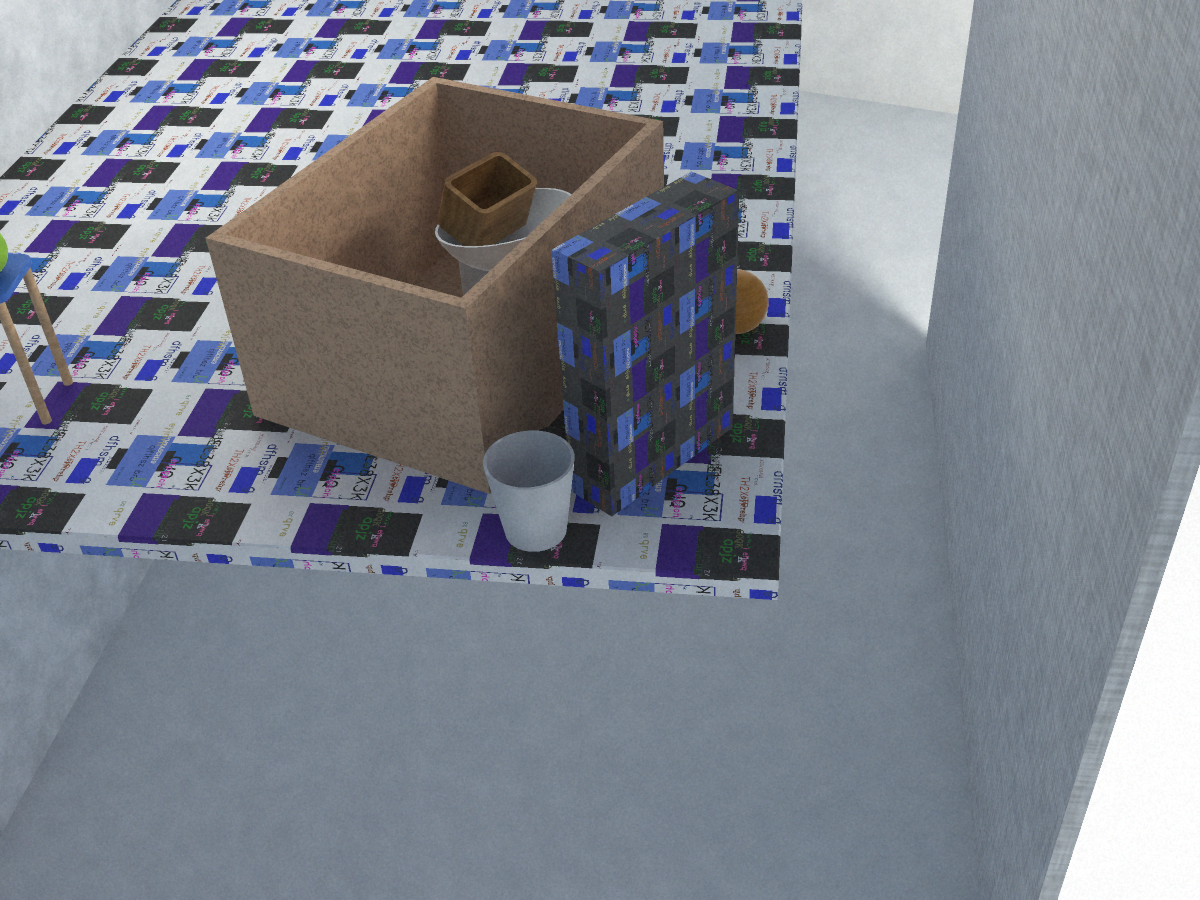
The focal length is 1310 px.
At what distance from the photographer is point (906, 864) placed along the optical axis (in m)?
1.85

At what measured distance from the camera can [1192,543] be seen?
2319mm

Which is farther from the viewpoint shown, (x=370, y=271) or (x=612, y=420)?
(x=370, y=271)

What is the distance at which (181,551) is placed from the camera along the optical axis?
127.9 cm

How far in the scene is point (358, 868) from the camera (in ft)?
6.20

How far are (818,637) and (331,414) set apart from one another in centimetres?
111.2

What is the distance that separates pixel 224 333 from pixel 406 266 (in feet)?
0.75

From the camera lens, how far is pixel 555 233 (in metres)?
1.27

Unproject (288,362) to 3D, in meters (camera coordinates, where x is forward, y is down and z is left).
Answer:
(1.331, -0.089, 0.316)

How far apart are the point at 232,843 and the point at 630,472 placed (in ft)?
3.42

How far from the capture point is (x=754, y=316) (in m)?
1.46

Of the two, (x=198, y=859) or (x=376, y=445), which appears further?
(x=198, y=859)

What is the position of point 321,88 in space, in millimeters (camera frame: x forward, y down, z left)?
(2056, -566, 436)

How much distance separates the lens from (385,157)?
58.25 inches

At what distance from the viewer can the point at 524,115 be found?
4.905 feet

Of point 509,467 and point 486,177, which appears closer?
point 509,467

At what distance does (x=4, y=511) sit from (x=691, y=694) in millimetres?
1137
